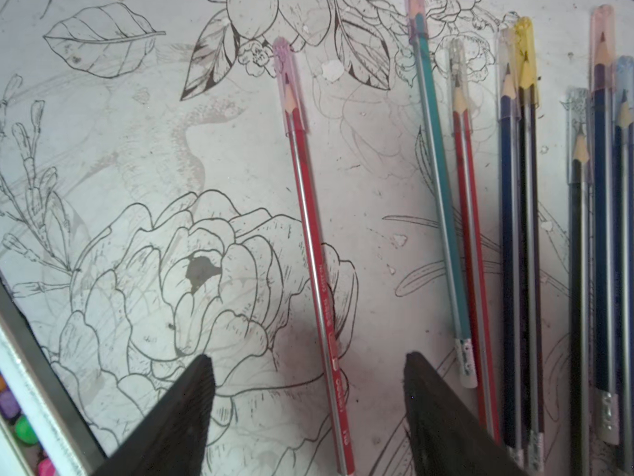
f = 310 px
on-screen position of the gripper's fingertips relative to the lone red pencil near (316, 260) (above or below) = below
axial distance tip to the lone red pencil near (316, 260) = 0.05 meters
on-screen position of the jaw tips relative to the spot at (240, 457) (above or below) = above
